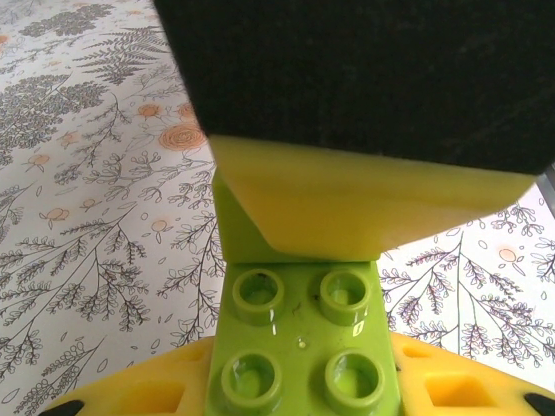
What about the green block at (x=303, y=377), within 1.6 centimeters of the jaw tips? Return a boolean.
False
